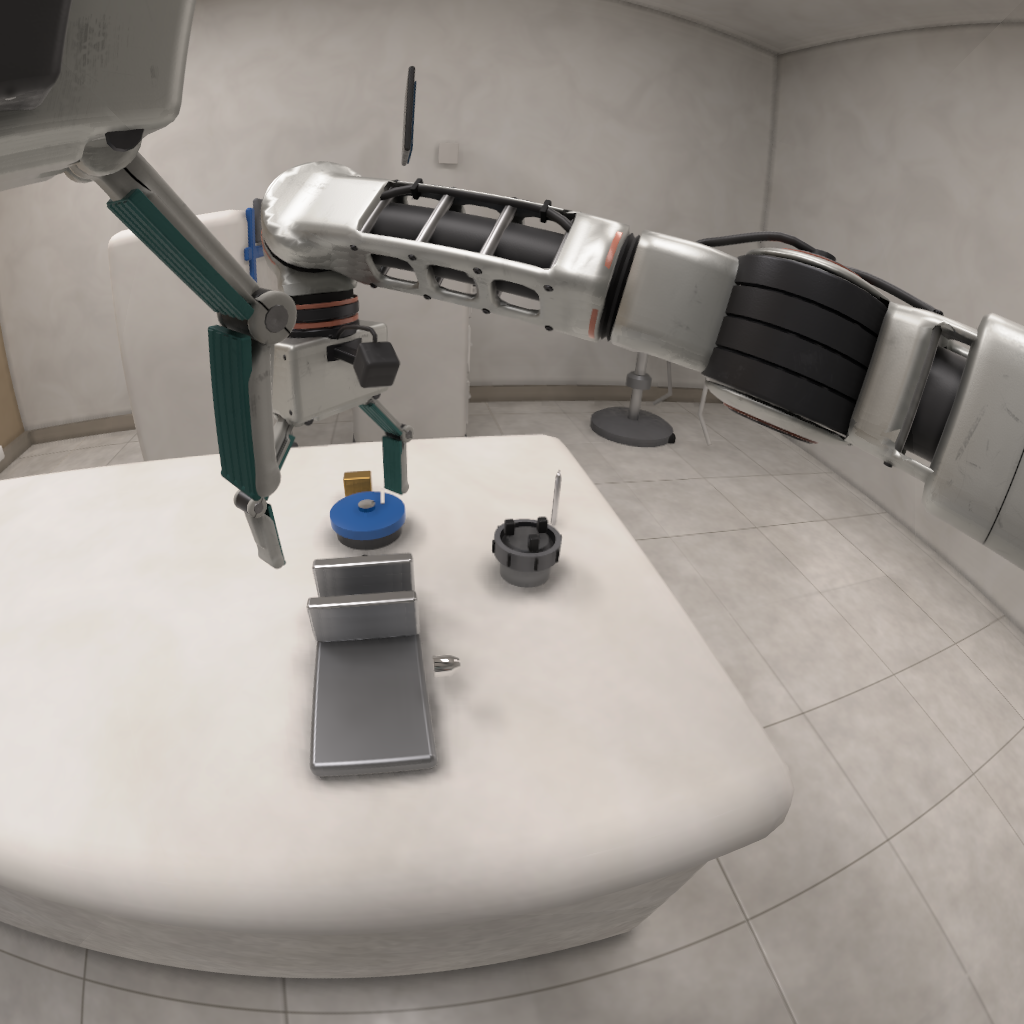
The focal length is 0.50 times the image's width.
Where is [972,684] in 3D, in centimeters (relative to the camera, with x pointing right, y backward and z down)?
(179.9, -135.1, 67.4)

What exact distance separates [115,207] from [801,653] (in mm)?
1934

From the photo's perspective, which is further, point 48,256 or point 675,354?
point 48,256

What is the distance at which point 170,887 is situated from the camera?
1.028 feet

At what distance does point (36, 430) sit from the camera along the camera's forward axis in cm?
267.3

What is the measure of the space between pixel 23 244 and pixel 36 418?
1.32 m

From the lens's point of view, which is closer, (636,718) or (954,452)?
(954,452)

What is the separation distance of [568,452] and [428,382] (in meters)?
1.46

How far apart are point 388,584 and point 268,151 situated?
3.10m

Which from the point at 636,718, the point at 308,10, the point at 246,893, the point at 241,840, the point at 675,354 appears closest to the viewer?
the point at 675,354

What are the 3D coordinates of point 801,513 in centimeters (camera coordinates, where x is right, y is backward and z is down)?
(152.8, -241.7, 0.8)

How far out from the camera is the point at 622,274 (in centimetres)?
25.9

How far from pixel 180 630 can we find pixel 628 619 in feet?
2.03

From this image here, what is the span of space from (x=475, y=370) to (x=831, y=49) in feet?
11.59

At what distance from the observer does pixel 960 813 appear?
3.030ft

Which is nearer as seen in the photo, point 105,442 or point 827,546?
point 827,546

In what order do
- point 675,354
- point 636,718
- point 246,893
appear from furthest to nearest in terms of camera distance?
point 636,718 → point 246,893 → point 675,354

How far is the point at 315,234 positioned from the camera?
0.941 ft

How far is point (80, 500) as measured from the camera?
842 mm

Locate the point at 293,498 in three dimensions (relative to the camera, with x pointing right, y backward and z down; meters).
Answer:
(-0.408, -0.901, -0.025)

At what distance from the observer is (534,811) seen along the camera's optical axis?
0.43 m

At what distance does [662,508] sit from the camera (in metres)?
2.37

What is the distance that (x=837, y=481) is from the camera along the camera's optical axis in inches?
110.51
